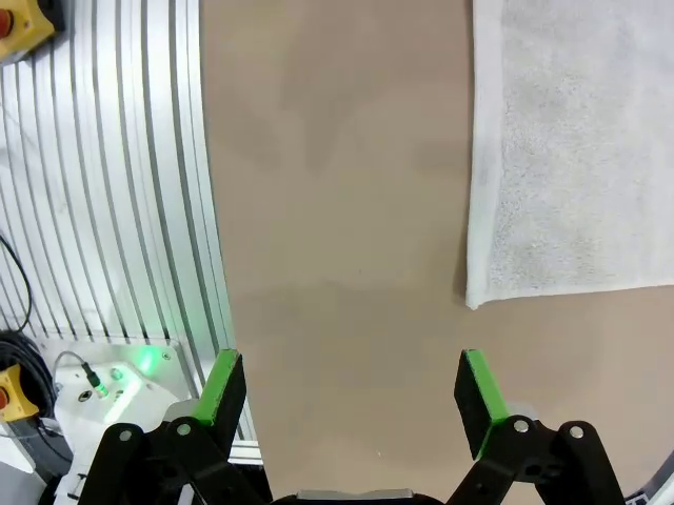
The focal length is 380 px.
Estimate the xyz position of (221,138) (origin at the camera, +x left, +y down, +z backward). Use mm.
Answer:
(64, -67, -195)

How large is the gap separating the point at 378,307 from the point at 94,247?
328mm

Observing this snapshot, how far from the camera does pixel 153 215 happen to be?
354 mm

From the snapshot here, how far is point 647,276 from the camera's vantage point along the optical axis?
9.23 inches

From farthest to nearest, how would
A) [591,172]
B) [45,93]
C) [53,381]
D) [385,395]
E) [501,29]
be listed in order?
[53,381] > [45,93] > [385,395] > [591,172] > [501,29]

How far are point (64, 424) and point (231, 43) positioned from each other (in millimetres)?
468

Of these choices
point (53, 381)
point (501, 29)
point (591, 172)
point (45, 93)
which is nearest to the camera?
point (501, 29)

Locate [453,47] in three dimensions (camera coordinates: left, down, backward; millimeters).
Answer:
(-62, -115, -177)

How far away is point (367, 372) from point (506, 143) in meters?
0.176

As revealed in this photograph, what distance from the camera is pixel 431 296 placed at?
236 mm

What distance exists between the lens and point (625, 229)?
0.218 meters

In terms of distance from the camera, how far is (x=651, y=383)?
0.288 meters

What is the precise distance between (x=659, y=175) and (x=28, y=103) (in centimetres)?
60.0

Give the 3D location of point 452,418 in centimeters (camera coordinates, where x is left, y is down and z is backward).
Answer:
(-9.2, 12.8, -28.3)

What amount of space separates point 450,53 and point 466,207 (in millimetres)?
89

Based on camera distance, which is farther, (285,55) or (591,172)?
(591,172)

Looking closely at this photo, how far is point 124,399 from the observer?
383 mm

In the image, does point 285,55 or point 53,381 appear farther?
point 53,381

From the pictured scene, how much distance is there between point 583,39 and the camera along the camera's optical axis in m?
0.169

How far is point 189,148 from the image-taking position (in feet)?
1.081

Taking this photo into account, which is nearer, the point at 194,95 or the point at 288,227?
the point at 288,227

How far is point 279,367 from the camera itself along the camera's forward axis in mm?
258

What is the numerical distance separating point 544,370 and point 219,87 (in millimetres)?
304
